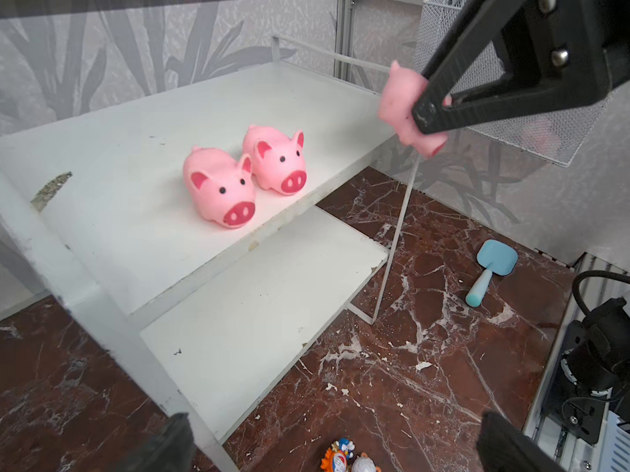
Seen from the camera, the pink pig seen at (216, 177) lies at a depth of 14 centimetres.
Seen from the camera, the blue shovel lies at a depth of 63 centimetres.
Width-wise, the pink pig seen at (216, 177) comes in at 3 centimetres.
